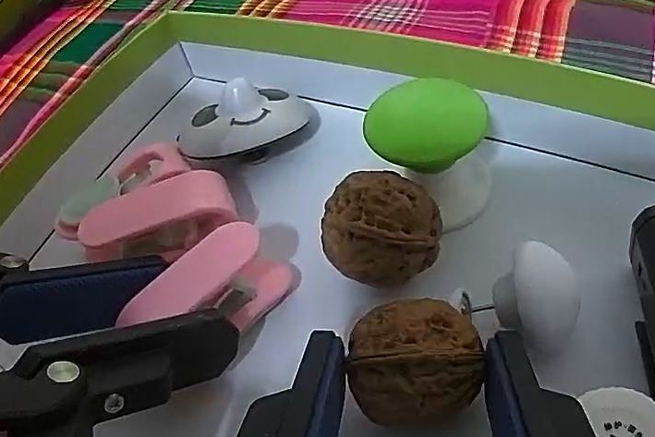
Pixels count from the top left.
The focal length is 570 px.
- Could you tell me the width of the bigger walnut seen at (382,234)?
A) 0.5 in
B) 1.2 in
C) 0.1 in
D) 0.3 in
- B) 1.2 in
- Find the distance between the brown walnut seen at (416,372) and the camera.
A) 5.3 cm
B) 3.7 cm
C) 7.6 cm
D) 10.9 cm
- D) 10.9 cm
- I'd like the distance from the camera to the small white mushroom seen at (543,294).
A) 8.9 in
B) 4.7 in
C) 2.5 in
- B) 4.7 in
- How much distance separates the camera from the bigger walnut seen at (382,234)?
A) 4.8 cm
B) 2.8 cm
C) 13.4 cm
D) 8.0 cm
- C) 13.4 cm
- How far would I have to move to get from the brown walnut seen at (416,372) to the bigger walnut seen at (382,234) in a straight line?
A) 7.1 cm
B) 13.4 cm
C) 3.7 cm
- C) 3.7 cm
